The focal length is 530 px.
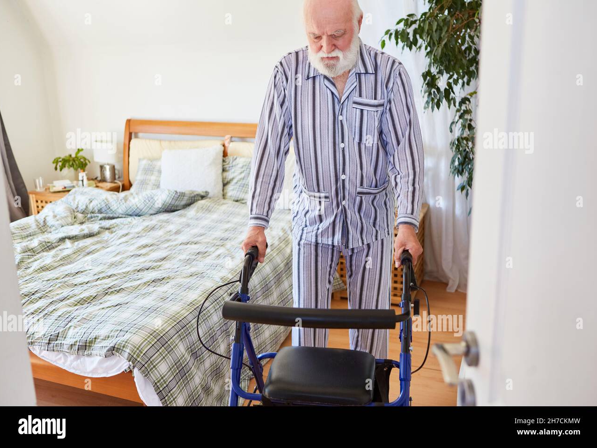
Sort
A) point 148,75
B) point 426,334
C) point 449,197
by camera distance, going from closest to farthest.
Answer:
1. point 426,334
2. point 449,197
3. point 148,75

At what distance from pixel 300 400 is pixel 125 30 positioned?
11.5 feet

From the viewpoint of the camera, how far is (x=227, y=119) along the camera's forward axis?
12.8ft

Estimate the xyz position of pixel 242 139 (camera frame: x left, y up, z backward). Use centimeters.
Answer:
(41, 62, -386)

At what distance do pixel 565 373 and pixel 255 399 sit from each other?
795 mm

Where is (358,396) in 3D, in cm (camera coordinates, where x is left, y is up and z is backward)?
(-14, -41, -125)

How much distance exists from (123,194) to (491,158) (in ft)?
9.98

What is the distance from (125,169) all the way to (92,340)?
2.48 m

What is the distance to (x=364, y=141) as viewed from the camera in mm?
1751

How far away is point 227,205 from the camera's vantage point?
350 centimetres

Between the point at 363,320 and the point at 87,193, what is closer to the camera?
the point at 363,320

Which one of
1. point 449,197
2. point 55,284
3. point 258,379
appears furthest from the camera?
point 449,197

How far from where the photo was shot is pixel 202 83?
3903 millimetres

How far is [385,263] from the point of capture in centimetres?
182

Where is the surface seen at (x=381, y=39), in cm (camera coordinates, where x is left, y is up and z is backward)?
(-51, 113, -323)

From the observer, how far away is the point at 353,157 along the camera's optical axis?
1.75 metres

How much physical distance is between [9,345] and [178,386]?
1148mm

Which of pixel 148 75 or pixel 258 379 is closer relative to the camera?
pixel 258 379

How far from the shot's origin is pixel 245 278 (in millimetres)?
1386

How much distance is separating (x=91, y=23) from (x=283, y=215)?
2.17m

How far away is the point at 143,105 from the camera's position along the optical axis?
163 inches

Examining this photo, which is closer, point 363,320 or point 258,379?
point 363,320

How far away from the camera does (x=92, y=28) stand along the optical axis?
13.2ft
